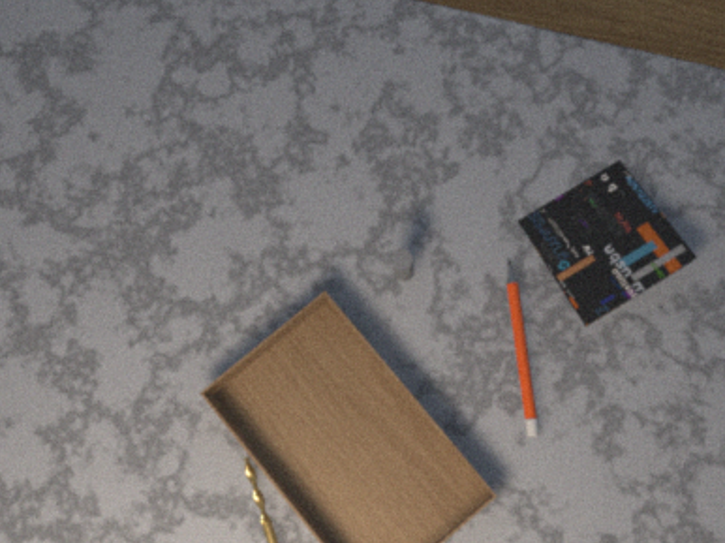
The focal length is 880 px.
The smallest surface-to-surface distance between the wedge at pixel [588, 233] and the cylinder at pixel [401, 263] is 9.0 cm.
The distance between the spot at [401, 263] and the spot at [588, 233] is 15.2 cm.
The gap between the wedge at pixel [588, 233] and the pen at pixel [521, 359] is 2.2 cm.
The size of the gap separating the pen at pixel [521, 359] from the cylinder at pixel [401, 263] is 7.2 cm.
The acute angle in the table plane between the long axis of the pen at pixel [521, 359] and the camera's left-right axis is 84°.
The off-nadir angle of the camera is 13°.
